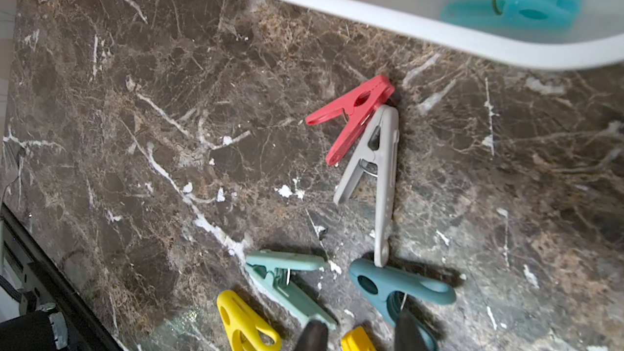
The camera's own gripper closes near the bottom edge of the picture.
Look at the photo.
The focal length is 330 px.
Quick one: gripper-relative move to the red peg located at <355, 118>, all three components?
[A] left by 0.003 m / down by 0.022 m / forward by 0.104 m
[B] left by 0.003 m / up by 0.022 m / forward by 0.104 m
[B] left by 0.003 m / up by 0.022 m / forward by 0.104 m

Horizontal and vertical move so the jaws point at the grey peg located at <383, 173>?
right by 0.012 m / up by 0.002 m

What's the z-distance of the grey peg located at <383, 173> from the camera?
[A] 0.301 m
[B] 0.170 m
[B] 0.170 m

